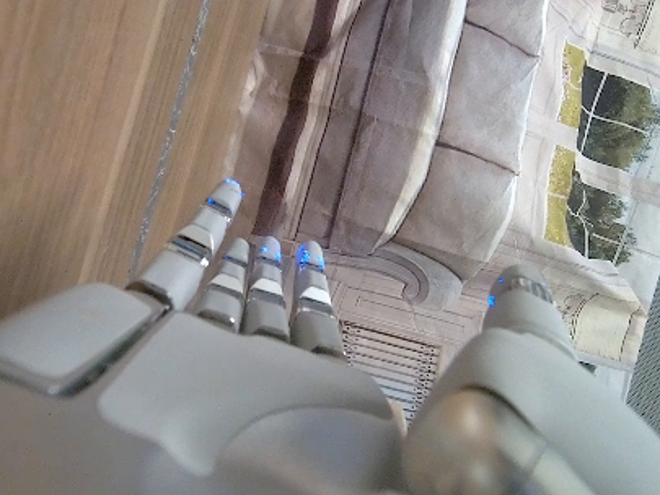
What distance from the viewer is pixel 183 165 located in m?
0.366

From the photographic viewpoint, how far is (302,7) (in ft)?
1.870

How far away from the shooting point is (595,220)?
0.698m

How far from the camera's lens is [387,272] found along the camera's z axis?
0.602m

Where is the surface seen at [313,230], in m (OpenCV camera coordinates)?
(-0.026, -0.023, 0.543)

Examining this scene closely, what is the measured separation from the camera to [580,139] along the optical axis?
0.696 metres

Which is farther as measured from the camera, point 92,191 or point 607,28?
point 607,28

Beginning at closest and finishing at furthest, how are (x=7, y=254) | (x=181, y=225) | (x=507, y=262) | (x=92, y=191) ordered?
(x=7, y=254)
(x=92, y=191)
(x=181, y=225)
(x=507, y=262)

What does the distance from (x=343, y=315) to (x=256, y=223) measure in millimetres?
202

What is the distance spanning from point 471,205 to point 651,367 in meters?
1.084

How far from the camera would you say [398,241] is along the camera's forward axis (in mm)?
568

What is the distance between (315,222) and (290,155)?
10.0 cm

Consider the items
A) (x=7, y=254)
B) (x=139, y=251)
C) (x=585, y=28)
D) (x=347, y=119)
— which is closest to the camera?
(x=7, y=254)

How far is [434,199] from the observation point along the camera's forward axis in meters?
0.555

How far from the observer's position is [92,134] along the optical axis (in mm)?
192

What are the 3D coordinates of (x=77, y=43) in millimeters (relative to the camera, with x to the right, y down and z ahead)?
(-117, -87, 161)

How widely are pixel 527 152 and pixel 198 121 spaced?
497mm

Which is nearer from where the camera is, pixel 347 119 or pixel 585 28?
pixel 347 119

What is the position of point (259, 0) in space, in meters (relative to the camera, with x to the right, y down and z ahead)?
(-0.099, -0.317, 0.505)

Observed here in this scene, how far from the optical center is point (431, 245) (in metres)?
0.573

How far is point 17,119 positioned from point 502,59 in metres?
0.638

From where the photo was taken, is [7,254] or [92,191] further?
[92,191]

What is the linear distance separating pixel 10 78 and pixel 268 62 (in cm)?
48.4
